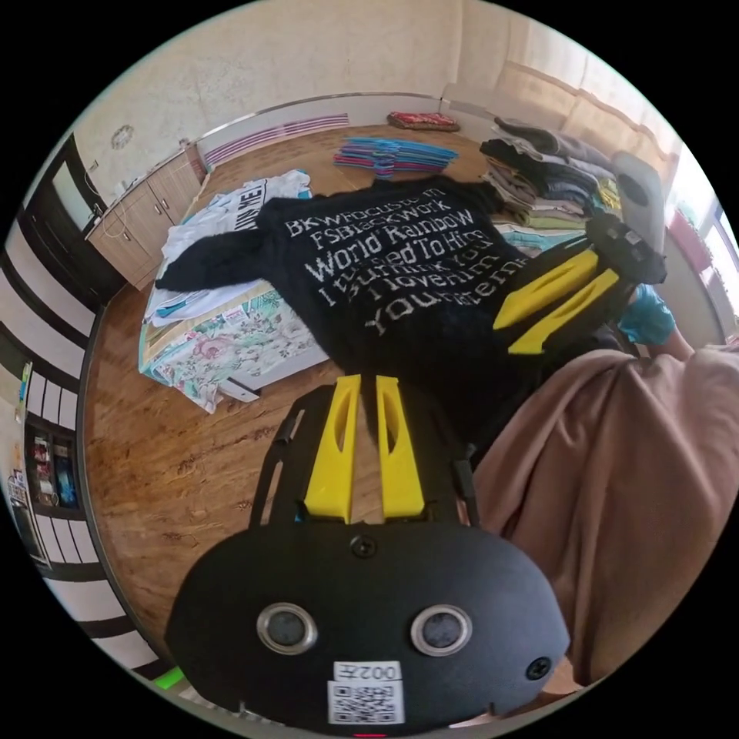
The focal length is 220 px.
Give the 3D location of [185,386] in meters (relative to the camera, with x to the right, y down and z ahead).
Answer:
(-0.592, 0.034, 0.530)

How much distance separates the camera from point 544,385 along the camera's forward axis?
21.2 cm

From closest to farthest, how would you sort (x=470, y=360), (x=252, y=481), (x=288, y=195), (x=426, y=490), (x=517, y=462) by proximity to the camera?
(x=426, y=490)
(x=517, y=462)
(x=470, y=360)
(x=288, y=195)
(x=252, y=481)

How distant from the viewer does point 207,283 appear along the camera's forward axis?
405mm

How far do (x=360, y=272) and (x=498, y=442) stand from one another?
369 millimetres

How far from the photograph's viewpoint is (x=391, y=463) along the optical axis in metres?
0.074

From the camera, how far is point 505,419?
20.9cm

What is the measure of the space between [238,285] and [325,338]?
0.837 ft

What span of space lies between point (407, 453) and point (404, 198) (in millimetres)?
667

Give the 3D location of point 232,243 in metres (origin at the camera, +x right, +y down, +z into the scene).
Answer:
(-0.364, -0.343, 0.431)

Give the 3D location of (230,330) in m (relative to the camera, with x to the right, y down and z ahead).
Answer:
(-0.355, -0.113, 0.465)

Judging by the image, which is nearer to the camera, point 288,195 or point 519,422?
point 519,422

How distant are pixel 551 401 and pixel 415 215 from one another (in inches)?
19.96

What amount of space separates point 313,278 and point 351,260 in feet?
0.293

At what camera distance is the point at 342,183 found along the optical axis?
1.974 feet

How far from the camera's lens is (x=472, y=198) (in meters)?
0.462

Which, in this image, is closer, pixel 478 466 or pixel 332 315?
pixel 478 466

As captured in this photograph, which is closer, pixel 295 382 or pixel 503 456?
pixel 503 456

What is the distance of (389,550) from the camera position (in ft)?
0.148

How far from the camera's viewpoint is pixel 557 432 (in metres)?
0.169

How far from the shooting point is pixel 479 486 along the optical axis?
0.193m

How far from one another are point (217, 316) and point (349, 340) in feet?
1.095

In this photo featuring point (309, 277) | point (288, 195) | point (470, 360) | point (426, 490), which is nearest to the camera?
point (426, 490)
